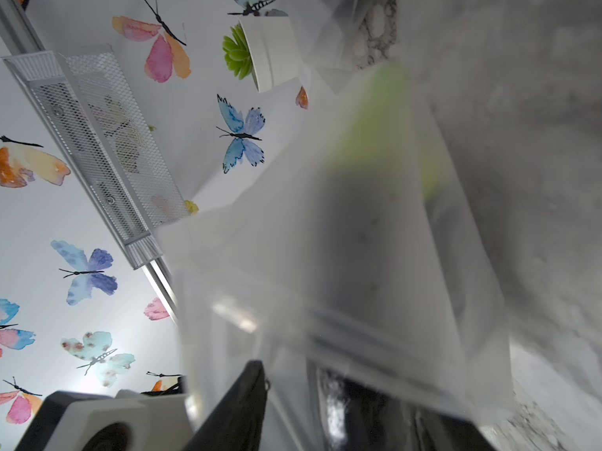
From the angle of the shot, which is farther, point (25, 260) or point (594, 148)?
point (25, 260)

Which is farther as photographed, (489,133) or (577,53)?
(489,133)

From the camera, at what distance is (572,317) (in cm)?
12.2

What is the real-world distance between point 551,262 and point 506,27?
0.111 m

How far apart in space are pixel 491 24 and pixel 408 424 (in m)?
0.169

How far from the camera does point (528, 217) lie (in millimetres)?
130

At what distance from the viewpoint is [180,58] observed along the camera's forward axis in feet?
1.612

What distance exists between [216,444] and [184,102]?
0.558m

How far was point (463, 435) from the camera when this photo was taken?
5.9cm

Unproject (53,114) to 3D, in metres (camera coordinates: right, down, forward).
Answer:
(-0.366, -0.155, 0.438)

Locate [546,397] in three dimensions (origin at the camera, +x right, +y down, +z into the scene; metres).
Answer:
(0.158, 0.103, 0.153)

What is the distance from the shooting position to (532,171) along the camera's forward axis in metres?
0.121

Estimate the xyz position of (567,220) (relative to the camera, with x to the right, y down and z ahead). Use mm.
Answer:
(125, -2, 111)

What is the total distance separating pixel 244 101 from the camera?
535 millimetres

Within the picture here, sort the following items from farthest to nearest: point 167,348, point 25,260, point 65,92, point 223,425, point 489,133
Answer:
point 167,348, point 25,260, point 65,92, point 489,133, point 223,425

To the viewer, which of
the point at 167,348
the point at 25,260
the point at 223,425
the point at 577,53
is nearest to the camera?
the point at 223,425

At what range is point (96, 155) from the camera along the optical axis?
18.69 inches

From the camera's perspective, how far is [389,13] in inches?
7.61

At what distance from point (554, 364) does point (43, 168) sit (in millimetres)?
736

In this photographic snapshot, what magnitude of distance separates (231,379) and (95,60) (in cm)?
40.4

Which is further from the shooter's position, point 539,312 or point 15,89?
point 15,89

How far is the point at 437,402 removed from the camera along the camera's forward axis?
2.71 inches

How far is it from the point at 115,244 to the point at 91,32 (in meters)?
0.354
